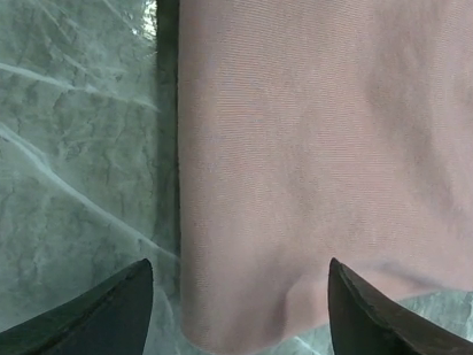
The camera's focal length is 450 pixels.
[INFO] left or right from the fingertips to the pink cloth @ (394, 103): Right
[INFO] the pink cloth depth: 6 inches
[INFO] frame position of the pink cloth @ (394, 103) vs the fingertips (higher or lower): Higher
